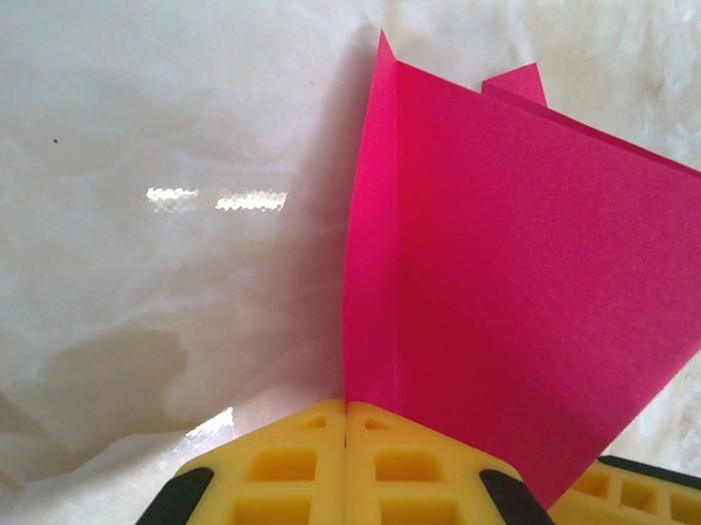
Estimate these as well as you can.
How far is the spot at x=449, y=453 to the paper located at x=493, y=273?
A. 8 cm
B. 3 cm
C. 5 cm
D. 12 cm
C
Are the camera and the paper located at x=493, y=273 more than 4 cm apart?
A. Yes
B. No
A
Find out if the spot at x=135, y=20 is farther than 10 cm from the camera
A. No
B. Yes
A
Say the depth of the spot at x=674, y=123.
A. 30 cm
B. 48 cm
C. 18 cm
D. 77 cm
C
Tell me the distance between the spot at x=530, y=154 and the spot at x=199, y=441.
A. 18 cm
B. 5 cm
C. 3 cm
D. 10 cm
D
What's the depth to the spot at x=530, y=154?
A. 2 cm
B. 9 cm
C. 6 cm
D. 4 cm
B
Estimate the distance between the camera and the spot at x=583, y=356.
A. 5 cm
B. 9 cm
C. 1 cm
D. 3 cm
B
